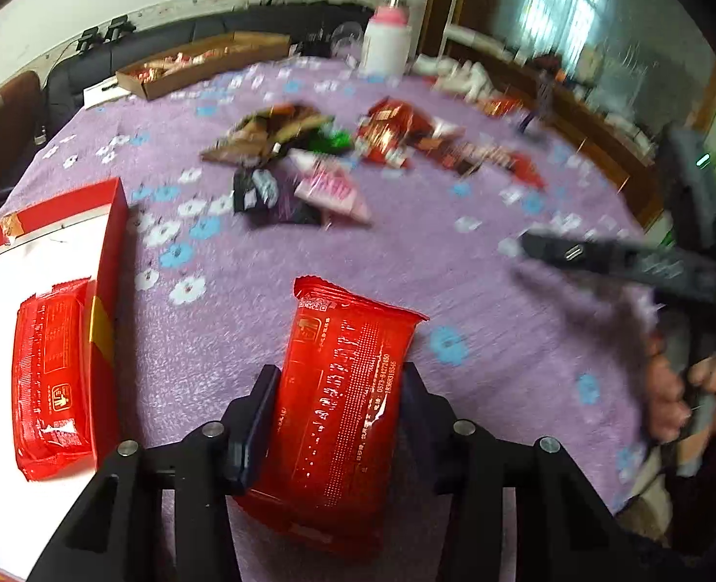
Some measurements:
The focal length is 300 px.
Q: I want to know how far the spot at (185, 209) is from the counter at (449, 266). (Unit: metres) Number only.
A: 0.20
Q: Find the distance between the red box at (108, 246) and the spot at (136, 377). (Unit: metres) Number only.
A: 0.08
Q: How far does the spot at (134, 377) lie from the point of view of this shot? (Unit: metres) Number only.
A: 0.12
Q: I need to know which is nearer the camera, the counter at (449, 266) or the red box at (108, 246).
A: red box
